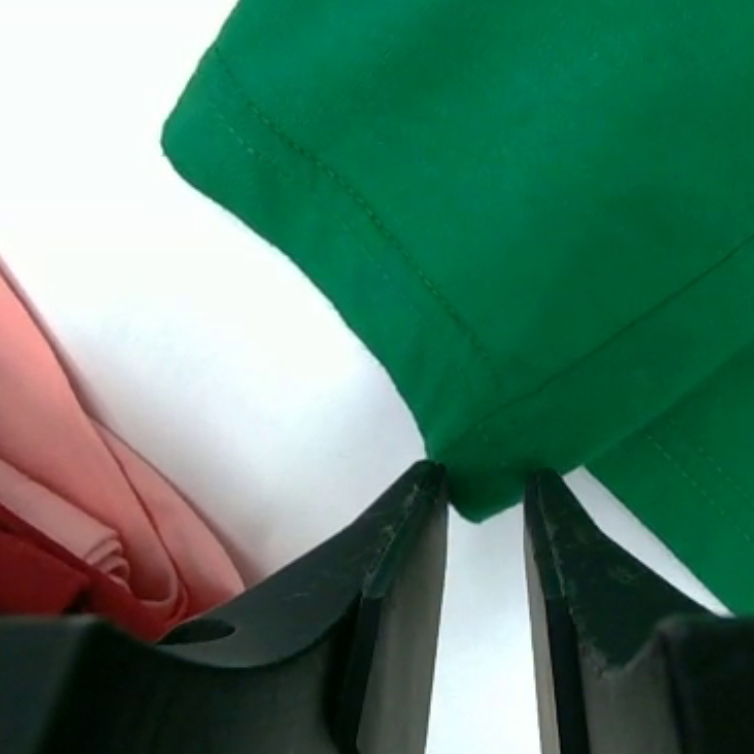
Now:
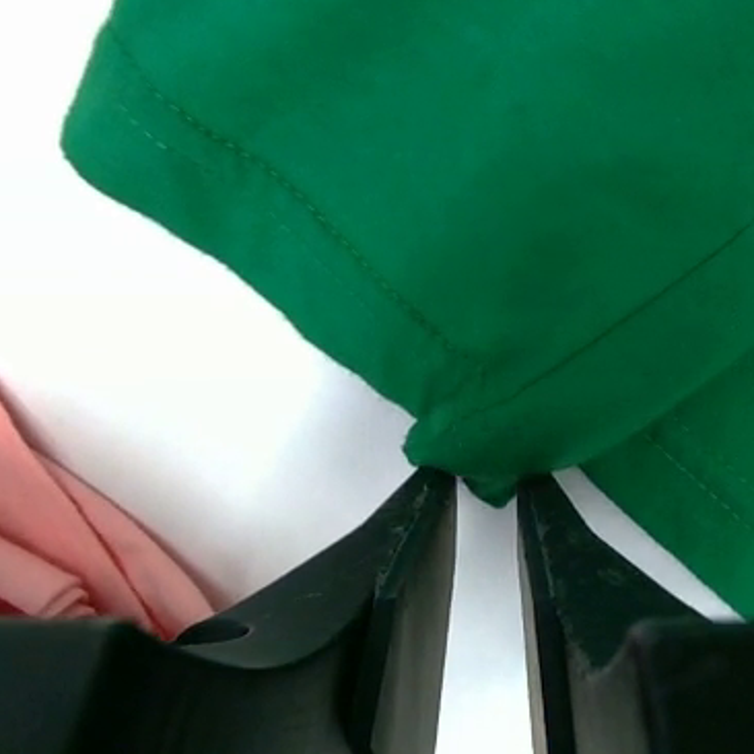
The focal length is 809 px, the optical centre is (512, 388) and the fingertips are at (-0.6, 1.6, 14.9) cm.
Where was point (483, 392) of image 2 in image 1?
[499, 390]
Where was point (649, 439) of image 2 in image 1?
[643, 433]
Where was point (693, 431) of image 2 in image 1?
[679, 425]
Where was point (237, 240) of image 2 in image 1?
[303, 235]
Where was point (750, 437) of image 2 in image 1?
[723, 436]
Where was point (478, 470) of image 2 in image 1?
[488, 464]
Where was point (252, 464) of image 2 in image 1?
[283, 439]
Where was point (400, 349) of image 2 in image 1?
[429, 344]
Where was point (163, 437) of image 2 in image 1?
[206, 408]
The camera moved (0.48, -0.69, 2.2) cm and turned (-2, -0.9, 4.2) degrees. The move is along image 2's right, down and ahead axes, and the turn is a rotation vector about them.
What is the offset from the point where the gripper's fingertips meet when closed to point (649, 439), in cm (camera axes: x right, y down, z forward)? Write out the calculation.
Same point in image 1: (643, 433)
Lens distortion: small
Corrected for the turn = (643, 433) rotated by (2, 0.9, -4.2) degrees = (658, 395)
Parallax in y = 395 - 439 = -44 px
Pixels from centre = 395 - 388 = 7 px
Depth = (focal length * move down - pixels from centre * move ahead) / parallax = (809 * (-0.69) - 7 * 2.2) / (-44) = (-558.21 - 15.4) / (-44) = -573.61 / (-44) = 13.0 cm
Right of the camera = (x - centre x) * depth / focal length = (649 - 512) * 13.0 / 809 = 2.2 cm
Down from the camera = (y - centre y) * depth / focal length = (439 - 388) * 13.0 / 809 = 0.8 cm
Offset = (right, down, depth) - fingertips = (2.2, 0.8, 13.0) - (-0.6, 1.6, 14.9) = (2.8, -0.8, -1.9) cm
Would closing now pinch that exact spot? no
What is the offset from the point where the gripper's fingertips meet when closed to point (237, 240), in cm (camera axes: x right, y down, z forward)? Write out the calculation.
Same point in image 1: (303, 235)
Lens distortion: small
Corrected for the turn = (303, 235) rotated by (2, 0.9, -4.2) degrees = (303, 222)
Parallax in x = 303 - 237 = 66 px
Pixels from centre = 303 - 512 = -209 px
Depth = (focal length * move right - pixels from centre * move ahead) / parallax = (809 * 0.48 - (-209) * 2.2) / 66 = (388.32 - (-459.8)) / 66 = 848.12 / 66 = 12.9 cm
Right of the camera = (x - centre x) * depth / focal length = (237 - 512) * 12.9 / 809 = -4.4 cm
Down from the camera = (y - centre y) * depth / focal length = (240 - 388) * 12.9 / 809 = -2.4 cm
Offset = (right, down, depth) - fingertips = (-4.4, -2.4, 12.9) - (-0.6, 1.6, 14.9) = (-3.8, -4.0, -2.0) cm
Would closing now pinch that exact spot? no
